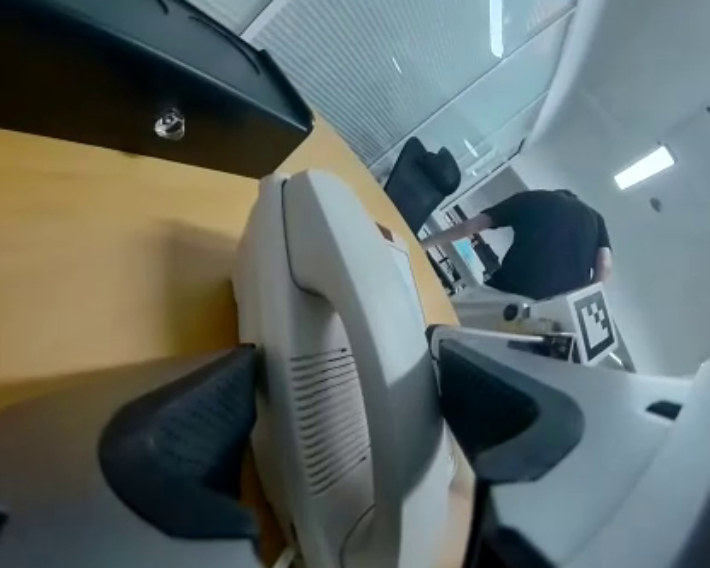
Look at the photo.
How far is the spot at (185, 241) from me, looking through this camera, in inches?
5.6 in
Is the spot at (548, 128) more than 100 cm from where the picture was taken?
yep
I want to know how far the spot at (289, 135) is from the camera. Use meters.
0.194 m
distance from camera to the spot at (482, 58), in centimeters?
93.6 cm
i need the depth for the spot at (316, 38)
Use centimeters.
54.6 cm
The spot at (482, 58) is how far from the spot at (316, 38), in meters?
0.989 m
